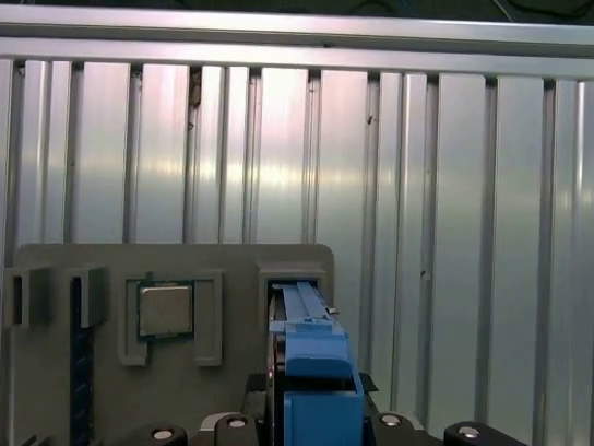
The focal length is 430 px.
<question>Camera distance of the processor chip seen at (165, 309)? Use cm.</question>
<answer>26.7cm</answer>
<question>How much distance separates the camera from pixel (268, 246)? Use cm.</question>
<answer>28.0cm</answer>
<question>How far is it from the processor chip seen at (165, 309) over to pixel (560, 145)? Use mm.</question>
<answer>284mm</answer>
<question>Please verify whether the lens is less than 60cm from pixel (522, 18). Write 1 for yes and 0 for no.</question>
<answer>0</answer>
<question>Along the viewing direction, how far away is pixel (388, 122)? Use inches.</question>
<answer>11.6in</answer>
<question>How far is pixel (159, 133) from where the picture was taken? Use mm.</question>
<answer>286mm</answer>
